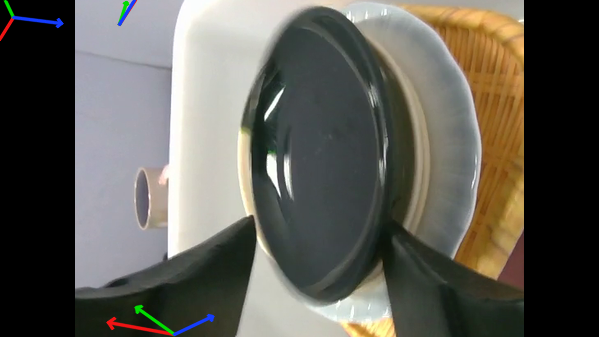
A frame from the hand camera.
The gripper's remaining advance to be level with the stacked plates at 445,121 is 2.6 cm.
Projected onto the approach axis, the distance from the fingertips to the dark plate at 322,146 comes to 3.5 cm.
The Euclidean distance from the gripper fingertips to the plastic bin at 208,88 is 21.9 cm.
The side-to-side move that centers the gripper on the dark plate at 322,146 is 0.2 cm right.
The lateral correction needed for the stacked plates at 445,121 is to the right.
